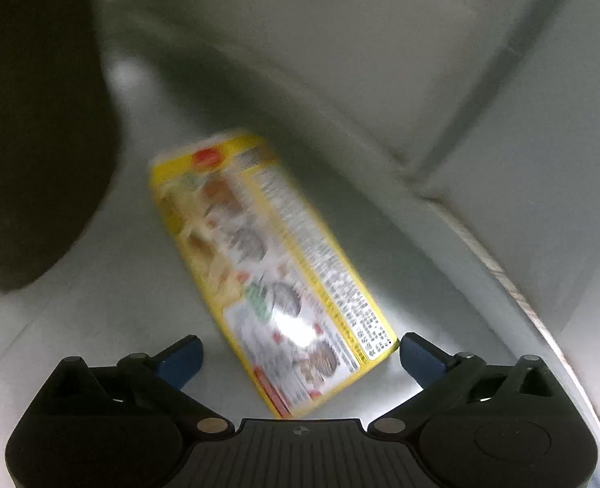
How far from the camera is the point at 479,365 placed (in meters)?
0.078

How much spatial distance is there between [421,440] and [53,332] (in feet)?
0.568

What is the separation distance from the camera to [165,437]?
1.86 inches

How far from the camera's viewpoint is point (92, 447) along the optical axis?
0.126 feet

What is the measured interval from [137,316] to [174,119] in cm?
12.6

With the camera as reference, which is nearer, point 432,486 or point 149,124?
point 432,486

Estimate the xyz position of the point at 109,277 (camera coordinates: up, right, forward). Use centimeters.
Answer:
(-1.6, -9.9, 13.6)

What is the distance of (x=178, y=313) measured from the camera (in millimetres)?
134

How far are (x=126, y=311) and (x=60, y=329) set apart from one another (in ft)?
0.147

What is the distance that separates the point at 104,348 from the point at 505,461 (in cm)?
16.1

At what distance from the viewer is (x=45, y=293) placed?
12.5cm

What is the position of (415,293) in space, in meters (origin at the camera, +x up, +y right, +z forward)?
(-0.026, 0.062, 0.154)

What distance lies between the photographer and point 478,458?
39 millimetres

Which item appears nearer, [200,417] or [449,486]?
[449,486]

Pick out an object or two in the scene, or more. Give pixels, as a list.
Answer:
- yellow printed packet [269, 268]

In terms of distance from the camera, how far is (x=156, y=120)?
175 millimetres

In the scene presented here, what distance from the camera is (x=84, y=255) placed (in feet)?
0.451
